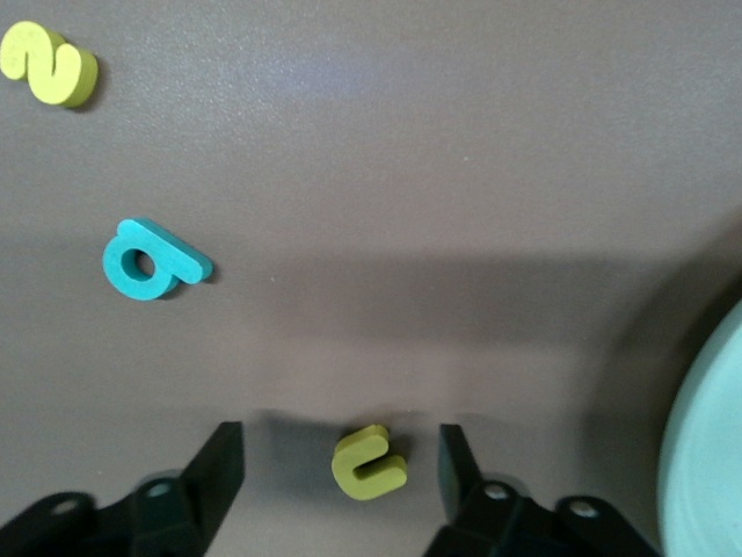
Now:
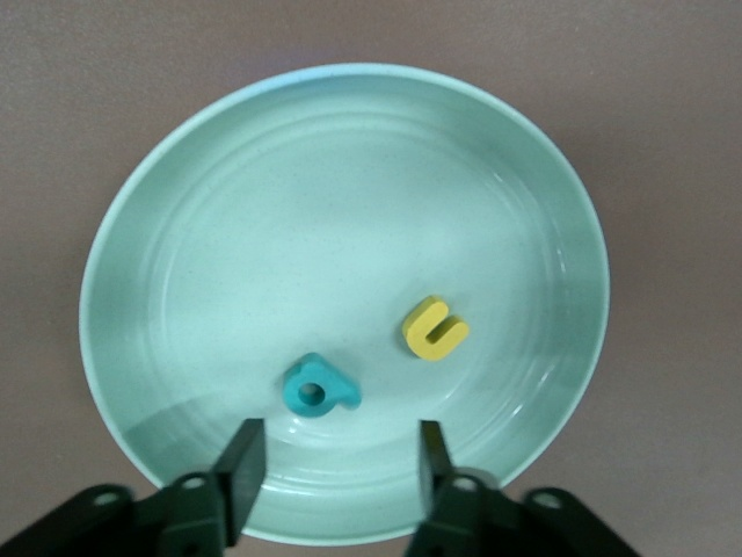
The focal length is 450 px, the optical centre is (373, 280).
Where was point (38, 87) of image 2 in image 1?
[722, 101]
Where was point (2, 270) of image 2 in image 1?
[574, 272]
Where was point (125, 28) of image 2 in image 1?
out of view
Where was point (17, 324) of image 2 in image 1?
[553, 332]
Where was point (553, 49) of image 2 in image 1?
out of view
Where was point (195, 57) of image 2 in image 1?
out of view
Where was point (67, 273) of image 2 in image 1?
[632, 293]
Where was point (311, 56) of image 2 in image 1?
out of view
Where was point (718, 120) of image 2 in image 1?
out of view
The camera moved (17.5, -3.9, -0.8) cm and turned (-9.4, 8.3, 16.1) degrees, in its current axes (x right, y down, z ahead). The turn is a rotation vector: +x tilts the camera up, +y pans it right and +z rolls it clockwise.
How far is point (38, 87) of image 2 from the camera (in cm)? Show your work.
In image 1: (722, 101)
Lens distortion: small
With the camera's turn undone = (722, 101) rotated by (9.4, -8.3, -16.1) degrees = (584, -54)
Shift in x = 584 − 38 = 546 px
Pixels from centre = 584 − 373 = 211 px
Depth = (focal length × move right − pixels from centre × move ahead) / shift = (450 × 17.5 − 211 × (-0.8)) / 546 = (7875 − (-168.8)) / 546 = 8043.8 / 546 = 14.7 cm
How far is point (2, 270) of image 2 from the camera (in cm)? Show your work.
In image 1: (574, 272)
Lens distortion: small
With the camera's turn undone = (574, 272) rotated by (9.4, -8.3, -16.1) degrees = (485, 155)
Shift in x = 485 − 2 = 483 px
Pixels from centre = 485 − 373 = 112 px
Depth = (focal length × move right − pixels from centre × move ahead) / shift = (450 × 17.5 − 112 × (-0.8)) / 483 = (7875 − (-89.6)) / 483 = 7964.6 / 483 = 16.5 cm
